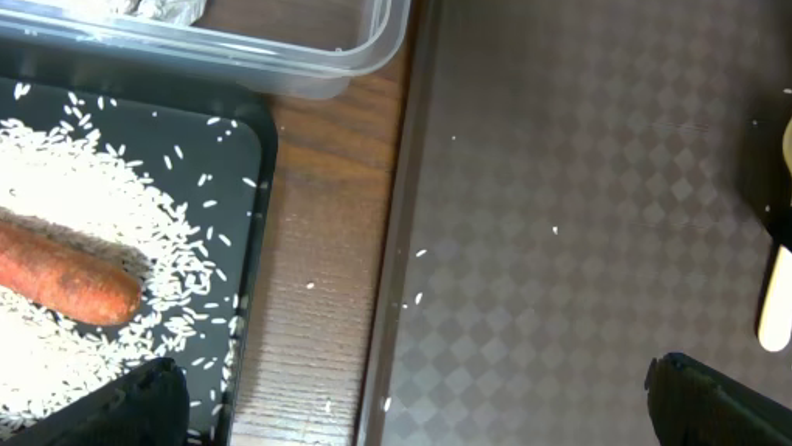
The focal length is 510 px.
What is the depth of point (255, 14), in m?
0.26
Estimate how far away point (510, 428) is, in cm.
28.0
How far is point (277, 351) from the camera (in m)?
0.26
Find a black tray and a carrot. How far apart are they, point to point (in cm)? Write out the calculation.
Black tray: pixel (170, 101), depth ≈ 24.4 cm
Carrot: pixel (66, 280), depth ≈ 21.1 cm
Offset across the image ≈ 8.7 cm
Depth offset = 24.4 − 21.1 = 3.3 cm
Distance = √(offset across the image² + depth offset²) = √(8.7² + 3.3²) = 9.3 cm
